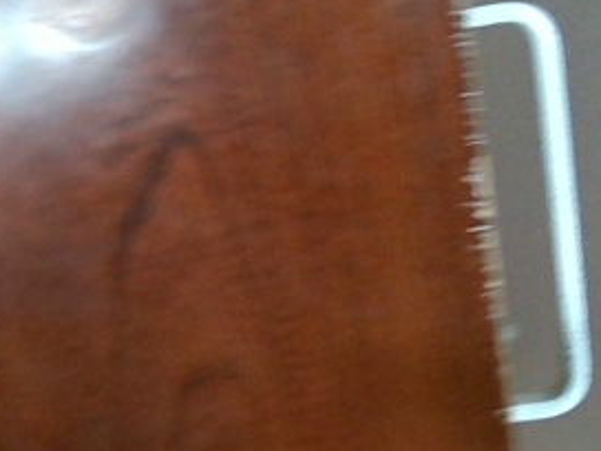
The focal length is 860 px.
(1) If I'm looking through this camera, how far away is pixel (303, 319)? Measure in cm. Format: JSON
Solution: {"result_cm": 31}
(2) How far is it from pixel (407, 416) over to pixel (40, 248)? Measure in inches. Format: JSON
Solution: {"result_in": 6}
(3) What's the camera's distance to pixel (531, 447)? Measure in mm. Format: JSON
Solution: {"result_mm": 532}
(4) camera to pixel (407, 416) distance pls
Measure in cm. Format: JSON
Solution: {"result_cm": 31}
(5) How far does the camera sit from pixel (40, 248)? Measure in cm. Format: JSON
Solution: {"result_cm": 32}
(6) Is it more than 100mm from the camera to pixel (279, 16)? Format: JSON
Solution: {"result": true}
